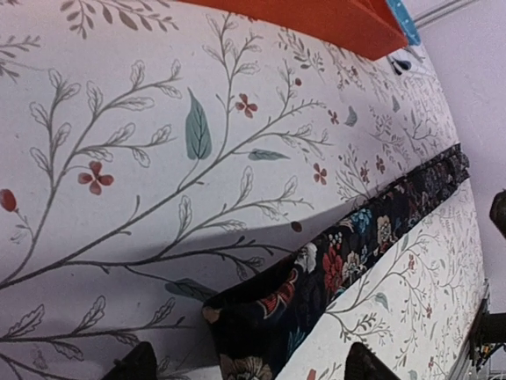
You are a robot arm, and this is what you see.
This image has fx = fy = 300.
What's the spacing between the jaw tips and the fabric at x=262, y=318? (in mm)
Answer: roughly 21 millimetres
